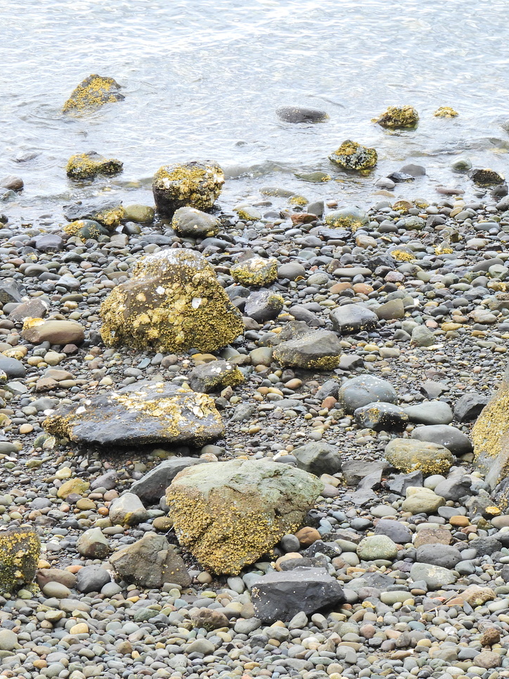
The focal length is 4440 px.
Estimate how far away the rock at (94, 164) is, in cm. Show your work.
Endpoints: (66, 174), (121, 161)
True span ≈ 26.9 cm
Span in pixels = √((121 - 66)² + (174 - 161)²) = 57 px
Depth = focal length × true span / span in pixels = 4440 × 26.9 / 57 = 2095.4 cm
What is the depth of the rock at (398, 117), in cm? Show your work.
Endpoints: (371, 120), (419, 119)
True span ≈ 24.0 cm
Span in pixels = √((419 - 371)² + (120 - 119)²) = 48 px
Depth = focal length × true span / span in pixels = 4440 × 24.0 / 48 = 2220.0 cm
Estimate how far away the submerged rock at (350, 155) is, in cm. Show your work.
Endpoints: (335, 150), (375, 165)
True span ≈ 20.6 cm
Span in pixels = √((375 - 335)² + (165 - 150)²) = 43 px
Depth = focal length × true span / span in pixels = 4440 × 20.6 / 43 = 2127.1 cm
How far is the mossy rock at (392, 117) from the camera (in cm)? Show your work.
Endpoints: (371, 120), (419, 117)
True span ≈ 23.9 cm
Span in pixels = √((419 - 371)² + (120 - 117)²) = 48 px
Depth = focal length × true span / span in pixels = 4440 × 23.9 / 48 = 2210.8 cm
